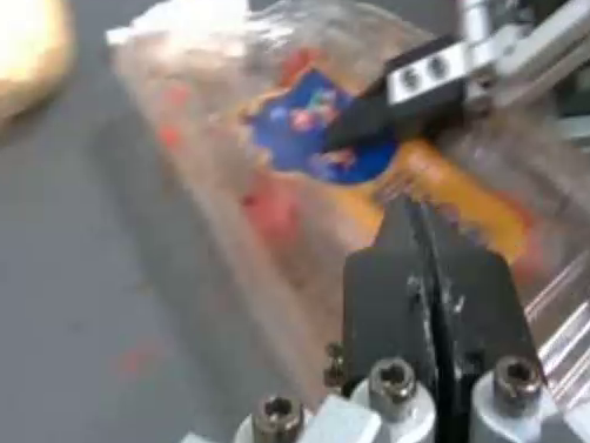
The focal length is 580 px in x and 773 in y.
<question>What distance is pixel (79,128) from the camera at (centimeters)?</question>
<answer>Approximately 25.7cm.</answer>
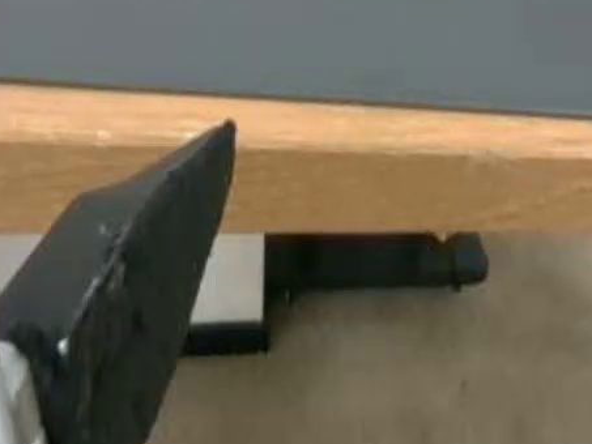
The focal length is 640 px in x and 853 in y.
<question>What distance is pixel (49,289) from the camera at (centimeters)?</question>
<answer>Approximately 8.9cm.</answer>
